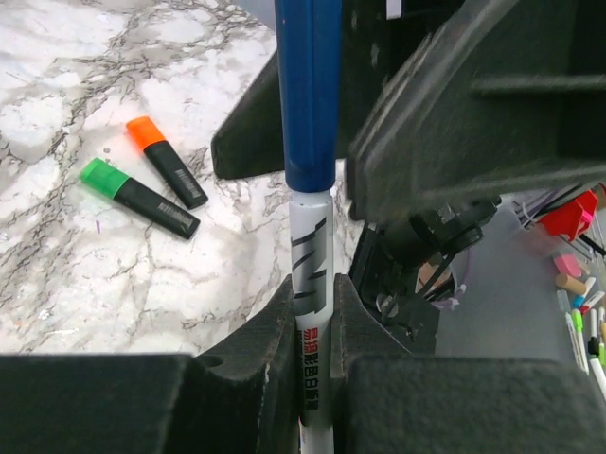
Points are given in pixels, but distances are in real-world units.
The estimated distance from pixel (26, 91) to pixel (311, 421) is 424 millimetres.
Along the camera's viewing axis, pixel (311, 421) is 107 millimetres out.
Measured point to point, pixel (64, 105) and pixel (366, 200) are 423 millimetres apart.
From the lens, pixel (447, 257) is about 440 millimetres away.
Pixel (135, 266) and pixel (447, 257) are 311 millimetres apart.
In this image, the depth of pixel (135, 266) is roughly 359 millimetres.
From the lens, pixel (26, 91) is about 398 millimetres away.
